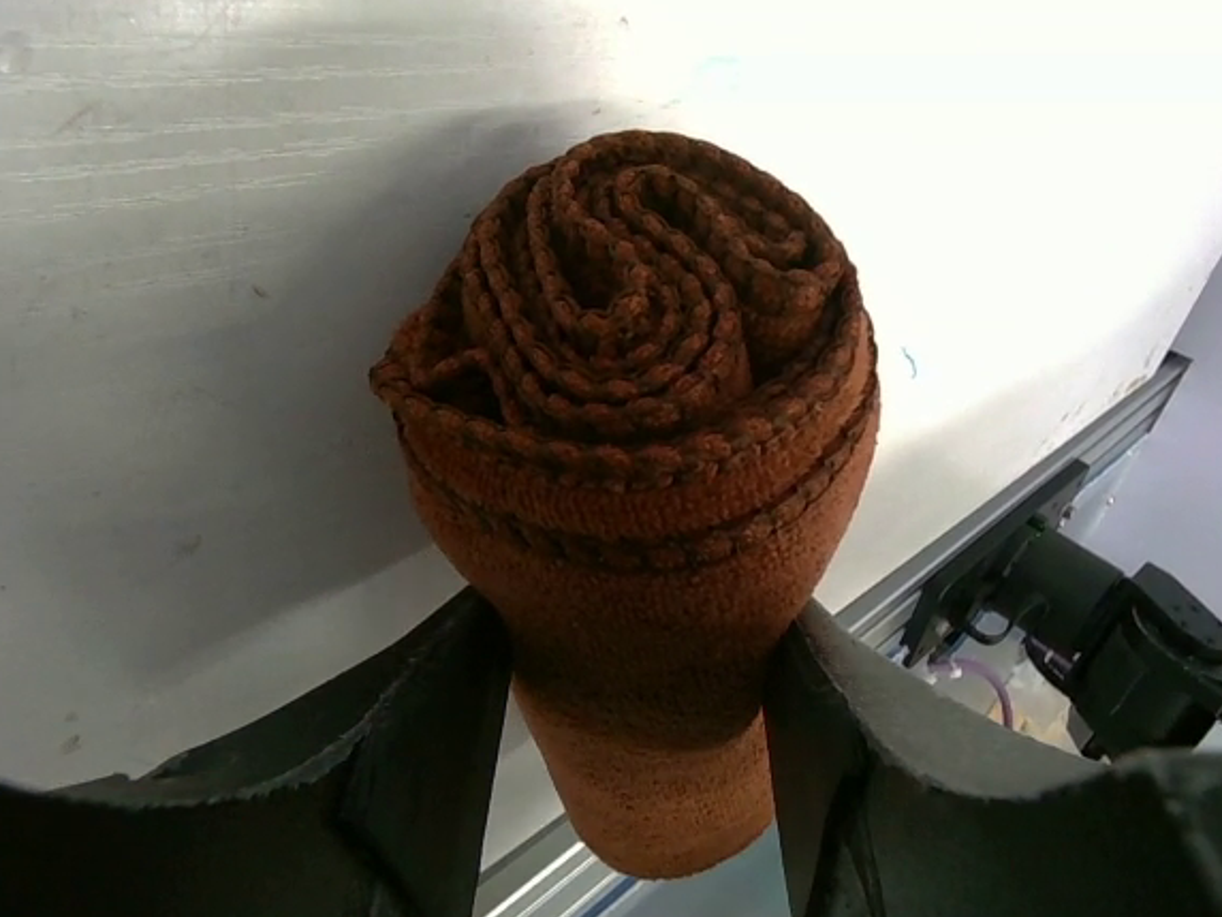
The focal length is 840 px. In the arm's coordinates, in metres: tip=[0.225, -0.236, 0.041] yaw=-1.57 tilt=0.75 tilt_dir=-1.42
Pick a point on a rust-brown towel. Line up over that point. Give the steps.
Rust-brown towel: at (629, 387)
Going straight down, the gripper lands at: (522, 474)
Error right in the image ≈ -0.019 m, ignoring height (the point only appears right of the landing spot because of the viewpoint)
Error up in the image ≈ 0.066 m
Image right, in the arm's axes = (cos(yaw), sin(yaw)) = (cos(-1.57), sin(-1.57)) = (0.001, -1.000)
Image up, in the arm's axes = (-sin(yaw), cos(yaw)) = (1.000, 0.001)
Move = error right * image right + error up * image up = -0.019 * (0.001, -1.000) + 0.066 * (1.000, 0.001) = (0.066, 0.019) m
Target = tip + move = (0.225, -0.236) + (0.066, 0.019) = (0.291, -0.217) m
Length of the move = sqrt(0.066^2 + 0.019^2) = 0.069 m
Lined up before the move (within 0.02 m)? 0.069 >= 0.02, so no
